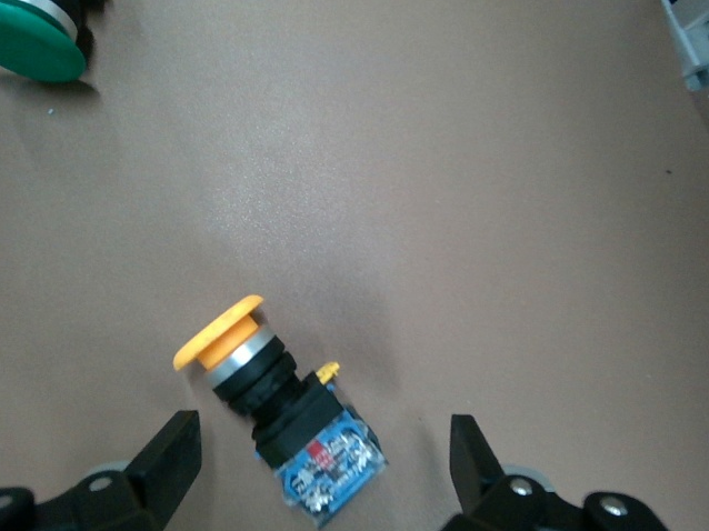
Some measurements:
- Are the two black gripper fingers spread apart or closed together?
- Spread apart
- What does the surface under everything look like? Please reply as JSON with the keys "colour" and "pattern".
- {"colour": "greyish beige", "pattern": "plain"}
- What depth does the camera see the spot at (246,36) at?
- Somewhere near 0.189 m.
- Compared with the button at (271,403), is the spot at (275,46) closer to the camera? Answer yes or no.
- No.
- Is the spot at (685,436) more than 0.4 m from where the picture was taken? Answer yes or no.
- No.
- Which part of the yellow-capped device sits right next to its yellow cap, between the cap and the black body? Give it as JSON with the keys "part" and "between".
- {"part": "silver ring", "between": ["yellow cap", "black body"]}
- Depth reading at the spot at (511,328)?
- The camera is 0.190 m from the spot at (511,328).
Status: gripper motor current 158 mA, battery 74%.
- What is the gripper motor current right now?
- 158 mA
